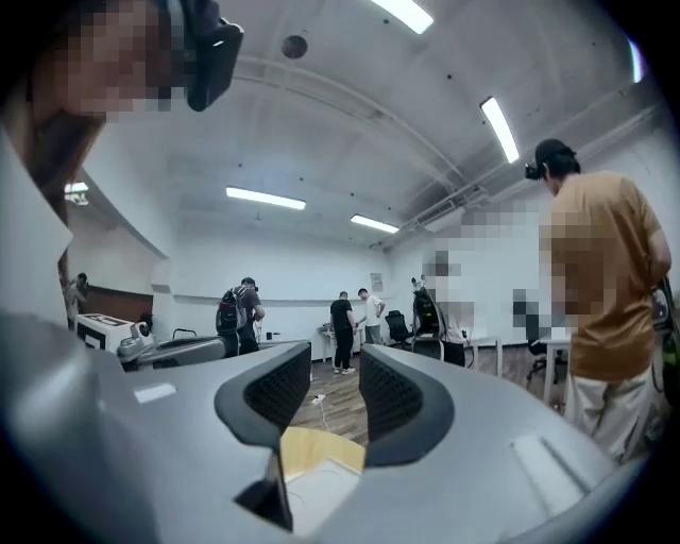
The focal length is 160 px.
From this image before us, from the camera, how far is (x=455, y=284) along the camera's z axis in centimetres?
288.2

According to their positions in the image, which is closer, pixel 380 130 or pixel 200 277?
pixel 380 130

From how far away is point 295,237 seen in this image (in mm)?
3503

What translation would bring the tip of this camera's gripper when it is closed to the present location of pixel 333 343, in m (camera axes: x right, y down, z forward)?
(-0.097, 1.407, 2.756)

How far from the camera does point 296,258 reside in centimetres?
341.4

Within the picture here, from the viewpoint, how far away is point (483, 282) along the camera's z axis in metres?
2.38

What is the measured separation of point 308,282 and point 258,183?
2153 millimetres

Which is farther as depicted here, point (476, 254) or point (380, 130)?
point (476, 254)

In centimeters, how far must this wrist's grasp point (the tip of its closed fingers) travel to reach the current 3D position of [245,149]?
267.6

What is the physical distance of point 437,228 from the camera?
10.227ft

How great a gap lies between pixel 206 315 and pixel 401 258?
4.63m

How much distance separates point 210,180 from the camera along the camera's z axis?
202.0 cm

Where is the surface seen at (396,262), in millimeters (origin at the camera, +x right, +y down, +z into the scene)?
(1623, -105, 4319)

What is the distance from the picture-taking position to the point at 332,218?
11.321 feet

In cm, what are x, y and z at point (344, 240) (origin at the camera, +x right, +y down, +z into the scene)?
(15.9, -67.4, 409.6)

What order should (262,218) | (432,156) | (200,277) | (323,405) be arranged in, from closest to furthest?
(323,405) → (432,156) → (200,277) → (262,218)

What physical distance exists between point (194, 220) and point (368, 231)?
394.4 cm

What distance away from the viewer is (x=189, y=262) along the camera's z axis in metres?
2.38

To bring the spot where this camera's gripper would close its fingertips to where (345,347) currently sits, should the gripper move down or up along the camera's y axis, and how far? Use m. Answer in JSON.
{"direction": "down", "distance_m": 1.360}

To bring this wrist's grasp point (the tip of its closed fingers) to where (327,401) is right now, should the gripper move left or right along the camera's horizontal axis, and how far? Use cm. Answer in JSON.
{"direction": "left", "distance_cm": 12.4}

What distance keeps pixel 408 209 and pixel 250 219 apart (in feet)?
11.20

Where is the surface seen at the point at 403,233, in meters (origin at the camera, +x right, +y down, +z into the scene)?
(1.613, -0.838, 3.801)

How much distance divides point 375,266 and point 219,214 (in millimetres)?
3894

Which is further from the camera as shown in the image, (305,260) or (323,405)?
(305,260)

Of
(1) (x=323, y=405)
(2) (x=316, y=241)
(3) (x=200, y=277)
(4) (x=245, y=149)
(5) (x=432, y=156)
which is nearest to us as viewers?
(1) (x=323, y=405)

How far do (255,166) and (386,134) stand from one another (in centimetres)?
191.0

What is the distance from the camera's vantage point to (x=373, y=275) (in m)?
4.25
